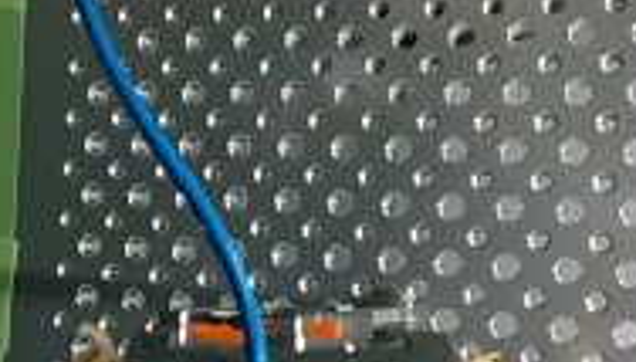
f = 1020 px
distance from camera to the point at x=478, y=167:
0.358 meters
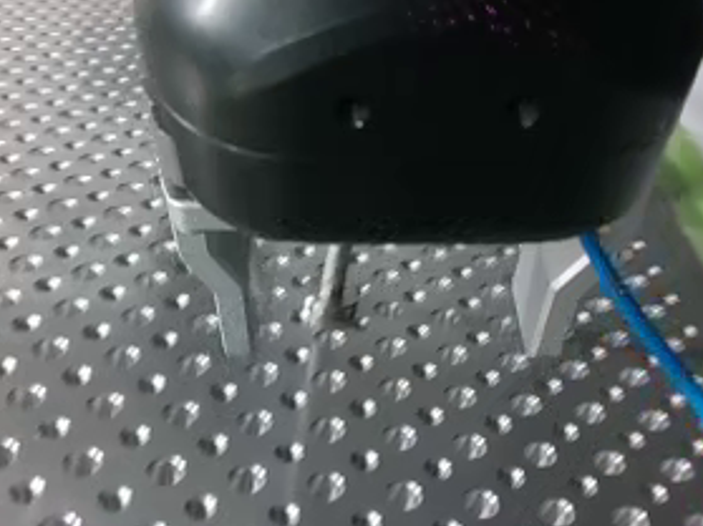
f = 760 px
distance from camera to the point at x=31, y=11:
0.461 meters
